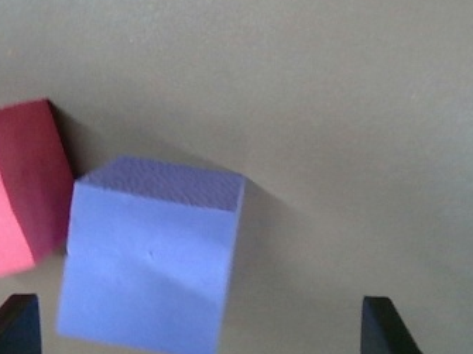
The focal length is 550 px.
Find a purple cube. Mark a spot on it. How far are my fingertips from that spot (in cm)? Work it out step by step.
Where the fingertips would meet: at (200, 326), depth ≈ 16.4 cm
Purple cube: at (150, 257), depth ≈ 19.9 cm
Forward = object depth - fingertip depth = 19.9 - 16.4 = 3.5 cm
Right of the fingertips ≈ -2.0 cm
Down from the fingertips ≈ -1.2 cm
Straight-line distance = √(forward² + right² + down²) = √(3.5² + (-2.0)² + (-1.2)²) = 4.2 cm
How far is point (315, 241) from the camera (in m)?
0.255
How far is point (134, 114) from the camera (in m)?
0.253
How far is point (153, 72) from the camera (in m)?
0.250
